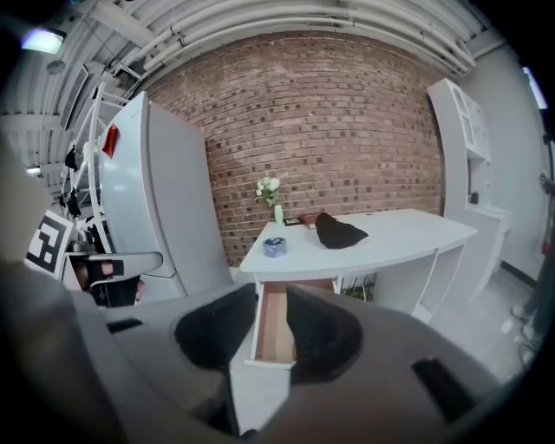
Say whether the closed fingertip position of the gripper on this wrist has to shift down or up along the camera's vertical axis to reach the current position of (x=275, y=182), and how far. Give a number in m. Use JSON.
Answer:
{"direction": "up", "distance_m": 0.305}

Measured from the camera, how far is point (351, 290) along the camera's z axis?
3.259 ft

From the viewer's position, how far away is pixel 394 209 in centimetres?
86.1

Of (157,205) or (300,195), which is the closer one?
(157,205)

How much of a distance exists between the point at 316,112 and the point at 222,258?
131.0 cm

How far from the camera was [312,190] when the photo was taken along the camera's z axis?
35.41 inches

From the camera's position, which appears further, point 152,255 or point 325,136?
point 325,136

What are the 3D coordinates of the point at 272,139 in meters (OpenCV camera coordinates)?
(-0.001, -0.583, 0.837)

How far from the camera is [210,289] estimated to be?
742mm

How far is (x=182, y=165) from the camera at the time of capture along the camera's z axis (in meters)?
0.606

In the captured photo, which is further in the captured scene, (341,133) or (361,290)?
(361,290)

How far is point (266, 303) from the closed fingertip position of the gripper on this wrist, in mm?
500

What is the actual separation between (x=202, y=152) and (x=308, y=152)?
0.743m

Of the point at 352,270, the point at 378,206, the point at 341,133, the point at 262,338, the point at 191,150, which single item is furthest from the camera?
the point at 378,206

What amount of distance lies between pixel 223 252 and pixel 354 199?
1.093 metres

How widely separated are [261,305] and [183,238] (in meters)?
0.494

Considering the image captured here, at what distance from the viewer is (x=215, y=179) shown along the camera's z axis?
3.087ft

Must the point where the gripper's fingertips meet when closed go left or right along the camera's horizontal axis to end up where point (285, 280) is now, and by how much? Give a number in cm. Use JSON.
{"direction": "right", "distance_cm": 5.5}

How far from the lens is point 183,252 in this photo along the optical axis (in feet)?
1.892

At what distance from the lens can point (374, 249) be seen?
39.8 centimetres

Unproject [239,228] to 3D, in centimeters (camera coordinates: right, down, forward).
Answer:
(-26.2, 5.4, 101.8)

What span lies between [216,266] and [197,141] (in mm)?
873

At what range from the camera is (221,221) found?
1019mm

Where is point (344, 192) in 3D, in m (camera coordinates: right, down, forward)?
(0.527, -0.217, 0.880)

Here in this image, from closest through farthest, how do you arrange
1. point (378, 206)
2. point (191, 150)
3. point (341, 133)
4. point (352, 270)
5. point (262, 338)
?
point (352, 270) → point (262, 338) → point (191, 150) → point (341, 133) → point (378, 206)

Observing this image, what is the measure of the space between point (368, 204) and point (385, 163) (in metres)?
0.359

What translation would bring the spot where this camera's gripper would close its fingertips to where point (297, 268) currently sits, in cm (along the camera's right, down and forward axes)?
(8.0, 8.9, 27.5)
